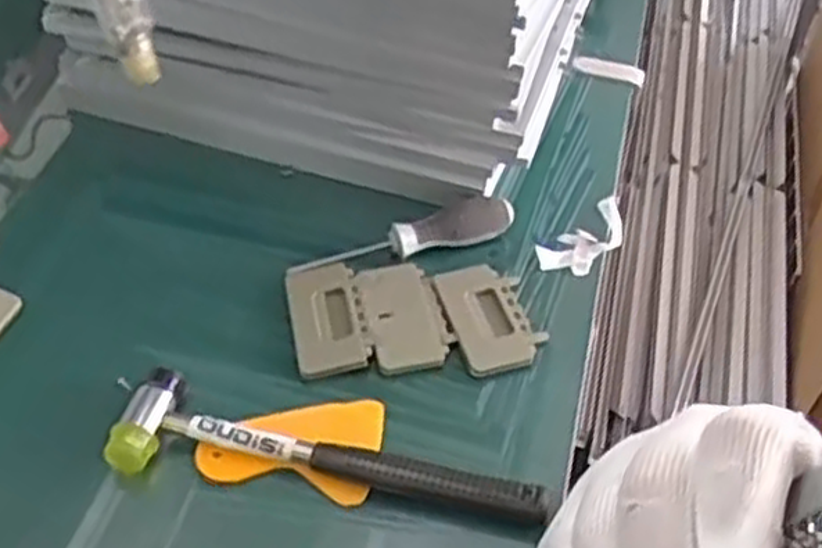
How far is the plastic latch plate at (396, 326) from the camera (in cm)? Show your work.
Edges: (390, 265), (418, 370)
Actual size ≈ 7.1 cm
Apparent size = sqrt((418 - 390)^2 + (370 - 265)^2) = 109 px
Focal length ≈ 970 px
Distance from the camera = focal length * actual size / apparent size = 970 * 7.1 / 109 = 63.2 cm
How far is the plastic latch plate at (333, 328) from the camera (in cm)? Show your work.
Edges: (315, 267), (336, 374)
Actual size ≈ 7.0 cm
Apparent size = sqrt((336 - 315)^2 + (374 - 267)^2) = 109 px
Distance from the camera = focal length * actual size / apparent size = 970 * 7.0 / 109 = 62.3 cm
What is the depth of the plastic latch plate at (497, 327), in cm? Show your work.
Edges: (471, 266), (516, 370)
Actual size ≈ 7.4 cm
Apparent size = sqrt((516 - 471)^2 + (370 - 266)^2) = 113 px
Distance from the camera = focal length * actual size / apparent size = 970 * 7.4 / 113 = 63.5 cm
